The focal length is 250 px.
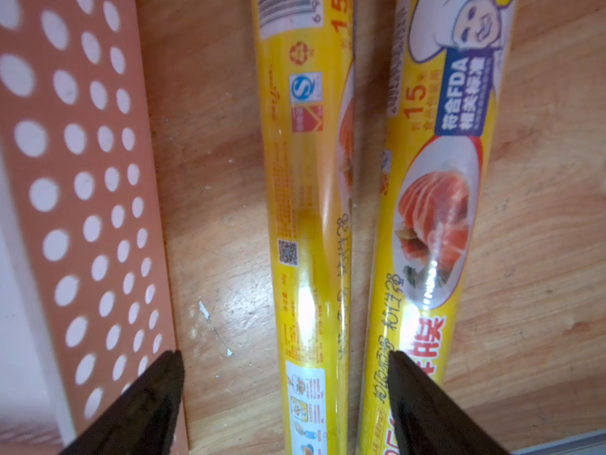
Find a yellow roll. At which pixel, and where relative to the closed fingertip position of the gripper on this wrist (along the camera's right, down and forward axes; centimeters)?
(306, 198), offset (0.6, -6.1, 0.8)

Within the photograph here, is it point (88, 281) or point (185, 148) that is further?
point (185, 148)

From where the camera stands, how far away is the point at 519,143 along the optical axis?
13.6cm

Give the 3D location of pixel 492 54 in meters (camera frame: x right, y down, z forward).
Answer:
(0.065, -0.055, 0.090)

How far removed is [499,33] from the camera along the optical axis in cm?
8.9

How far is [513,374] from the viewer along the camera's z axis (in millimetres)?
177

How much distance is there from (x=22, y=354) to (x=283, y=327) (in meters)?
0.19

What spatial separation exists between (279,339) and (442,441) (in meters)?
0.08

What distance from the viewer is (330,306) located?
11.8 centimetres

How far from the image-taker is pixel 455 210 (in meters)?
0.10

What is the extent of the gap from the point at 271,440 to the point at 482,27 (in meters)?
0.25

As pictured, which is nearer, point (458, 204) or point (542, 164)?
point (458, 204)

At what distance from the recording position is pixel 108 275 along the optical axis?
104mm

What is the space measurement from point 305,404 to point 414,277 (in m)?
0.08

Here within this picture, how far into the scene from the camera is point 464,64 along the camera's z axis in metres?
0.09

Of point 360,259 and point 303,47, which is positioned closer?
point 303,47

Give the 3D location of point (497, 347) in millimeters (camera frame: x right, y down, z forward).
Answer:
(124, 71, 171)

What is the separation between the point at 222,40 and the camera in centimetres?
12.0
